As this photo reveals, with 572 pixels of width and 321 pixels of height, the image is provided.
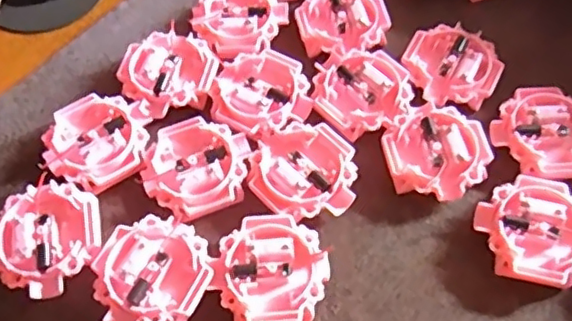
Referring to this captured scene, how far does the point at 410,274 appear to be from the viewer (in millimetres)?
289

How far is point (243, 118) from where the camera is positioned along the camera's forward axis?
1.047ft

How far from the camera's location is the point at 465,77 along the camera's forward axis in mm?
328

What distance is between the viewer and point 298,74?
0.332m

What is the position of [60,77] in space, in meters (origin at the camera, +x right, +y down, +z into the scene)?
(-0.131, -0.048, 0.350)

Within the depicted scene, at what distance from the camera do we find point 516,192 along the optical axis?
11.56 inches

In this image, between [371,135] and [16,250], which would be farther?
[371,135]

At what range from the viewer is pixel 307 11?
0.359 metres

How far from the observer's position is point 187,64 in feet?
1.123

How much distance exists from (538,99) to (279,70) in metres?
0.141

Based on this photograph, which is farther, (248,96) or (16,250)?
(248,96)

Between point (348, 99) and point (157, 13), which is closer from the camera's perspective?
point (348, 99)

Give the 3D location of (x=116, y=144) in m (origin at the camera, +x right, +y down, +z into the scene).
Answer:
(-0.087, -0.008, 0.312)

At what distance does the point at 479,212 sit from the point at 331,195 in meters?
0.073

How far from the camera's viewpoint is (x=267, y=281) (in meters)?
0.278

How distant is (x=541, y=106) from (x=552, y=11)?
0.088 metres

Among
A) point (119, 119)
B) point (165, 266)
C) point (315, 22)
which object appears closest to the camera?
point (165, 266)

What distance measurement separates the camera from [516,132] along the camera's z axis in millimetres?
311

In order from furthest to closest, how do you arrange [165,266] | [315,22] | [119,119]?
[315,22] → [119,119] → [165,266]

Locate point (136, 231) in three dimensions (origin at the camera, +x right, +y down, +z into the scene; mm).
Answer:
(-71, 34, 286)

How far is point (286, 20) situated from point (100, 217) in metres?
0.157

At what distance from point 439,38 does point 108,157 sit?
195 mm

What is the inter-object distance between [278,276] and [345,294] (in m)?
0.034
